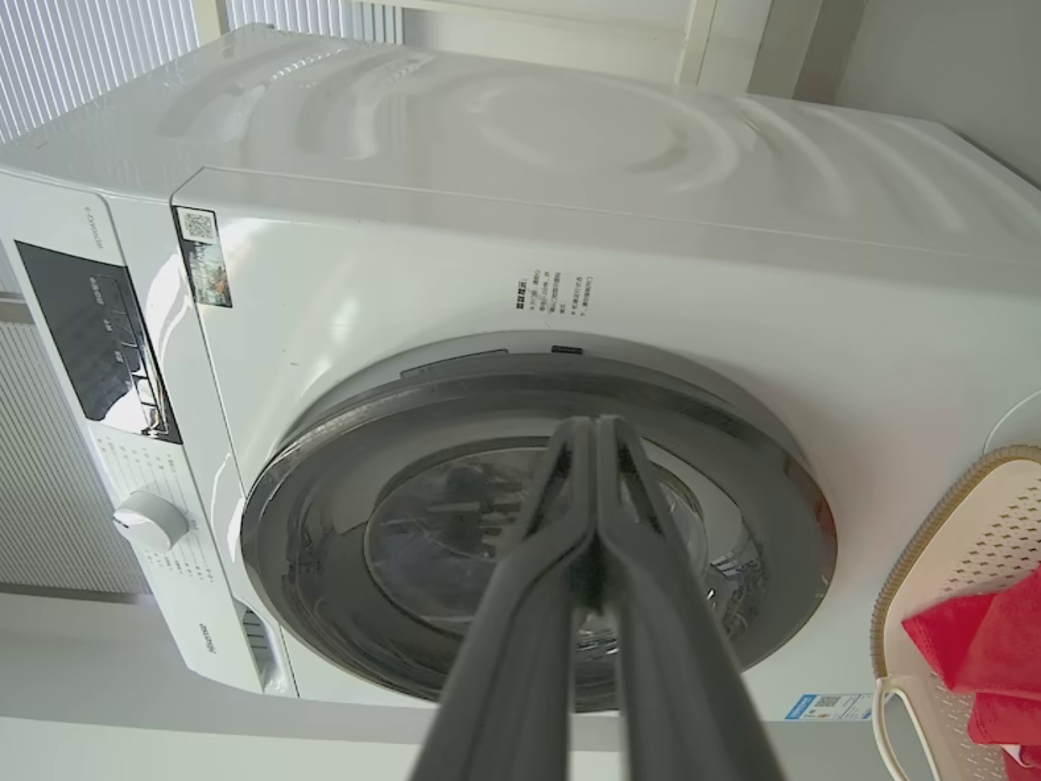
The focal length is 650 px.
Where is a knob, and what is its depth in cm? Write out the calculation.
Location: (149, 521)
Endpoints: (127, 499), (173, 544)
Size in pixels = √((173 − 127)² + (544 − 499)²) = 64 px
Actual size ≈ 5.3 cm
Depth = focal length × actual size / size in pixels = 650 × 5.3 / 64 = 53.8 cm
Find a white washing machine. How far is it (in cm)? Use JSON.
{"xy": [379, 255], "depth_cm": 38.4}
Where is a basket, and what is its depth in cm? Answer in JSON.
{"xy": [1035, 508], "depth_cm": 47.7}
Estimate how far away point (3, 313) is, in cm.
135.1
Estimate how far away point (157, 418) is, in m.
0.47
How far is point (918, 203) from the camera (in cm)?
48.2
